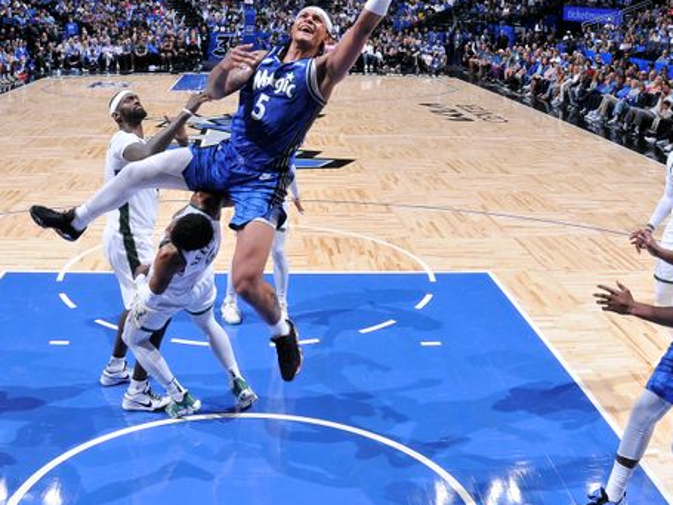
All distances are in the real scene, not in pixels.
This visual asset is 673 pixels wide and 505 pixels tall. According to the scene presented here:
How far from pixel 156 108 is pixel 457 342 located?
48.3 feet

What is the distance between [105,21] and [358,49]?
3111cm

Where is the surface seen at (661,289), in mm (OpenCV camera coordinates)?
(2616, 292, 8283)

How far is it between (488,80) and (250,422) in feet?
77.1

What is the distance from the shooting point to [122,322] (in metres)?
6.62

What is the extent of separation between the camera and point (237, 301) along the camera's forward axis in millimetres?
8461

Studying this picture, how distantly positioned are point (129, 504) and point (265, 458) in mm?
912

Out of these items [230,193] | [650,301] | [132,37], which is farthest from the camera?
[132,37]

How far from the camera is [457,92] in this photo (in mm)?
25679

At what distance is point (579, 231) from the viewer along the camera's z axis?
11.5m

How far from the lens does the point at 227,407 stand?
21.2 ft

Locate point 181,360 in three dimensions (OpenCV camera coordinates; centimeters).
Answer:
(-115, 80, 725)

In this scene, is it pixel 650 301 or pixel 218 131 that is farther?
pixel 218 131

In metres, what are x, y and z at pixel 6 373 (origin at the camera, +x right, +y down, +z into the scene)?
(-2.36, 0.87, 6.88)

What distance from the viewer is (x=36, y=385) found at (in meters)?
6.69

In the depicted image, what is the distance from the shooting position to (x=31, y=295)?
8.57 meters

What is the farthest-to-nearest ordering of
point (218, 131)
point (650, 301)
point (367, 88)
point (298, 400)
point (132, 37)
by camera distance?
point (132, 37), point (367, 88), point (218, 131), point (650, 301), point (298, 400)

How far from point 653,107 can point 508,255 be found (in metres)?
9.53

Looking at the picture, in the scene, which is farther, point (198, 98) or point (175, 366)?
point (175, 366)

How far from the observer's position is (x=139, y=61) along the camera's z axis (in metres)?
30.7

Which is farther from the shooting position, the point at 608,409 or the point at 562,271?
the point at 562,271

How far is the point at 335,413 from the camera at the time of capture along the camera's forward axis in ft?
21.3

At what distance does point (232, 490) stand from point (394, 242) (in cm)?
566
